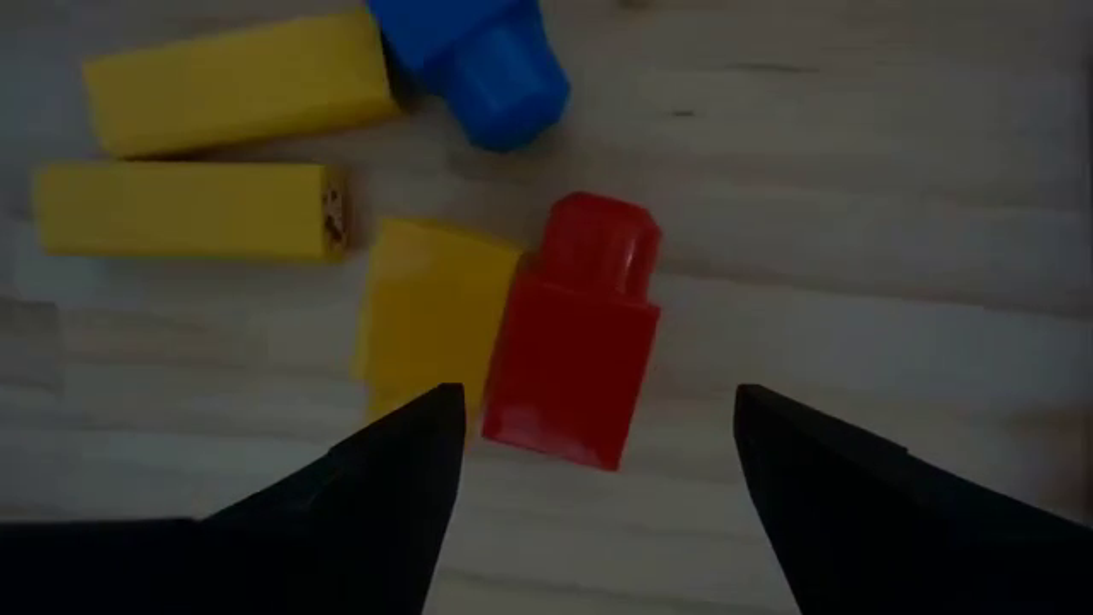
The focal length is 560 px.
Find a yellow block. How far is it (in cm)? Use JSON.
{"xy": [275, 79], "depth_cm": 13.2}
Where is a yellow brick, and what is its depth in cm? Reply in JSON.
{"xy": [441, 267], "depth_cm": 12.0}
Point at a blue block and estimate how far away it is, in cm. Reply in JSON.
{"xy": [468, 43], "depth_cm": 11.5}
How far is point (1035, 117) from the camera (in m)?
0.137
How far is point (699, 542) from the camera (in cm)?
15.8
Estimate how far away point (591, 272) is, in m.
0.121
